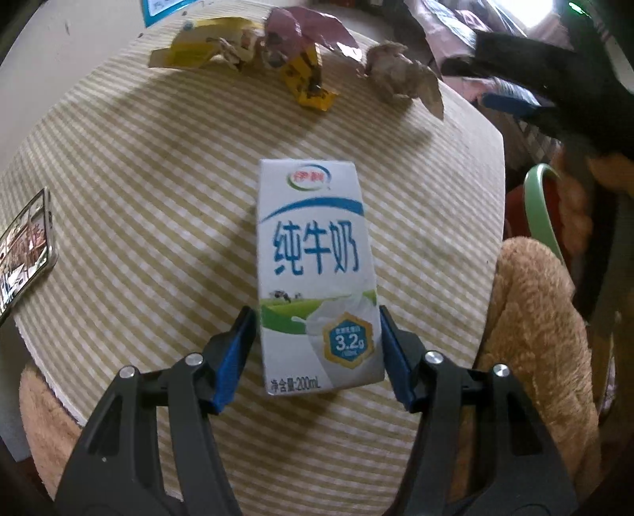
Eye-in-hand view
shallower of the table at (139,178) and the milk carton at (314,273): the milk carton
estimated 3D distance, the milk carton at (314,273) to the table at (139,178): 14.1cm
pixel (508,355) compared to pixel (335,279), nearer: pixel (335,279)
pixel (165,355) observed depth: 11.0cm
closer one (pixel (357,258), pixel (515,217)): pixel (357,258)
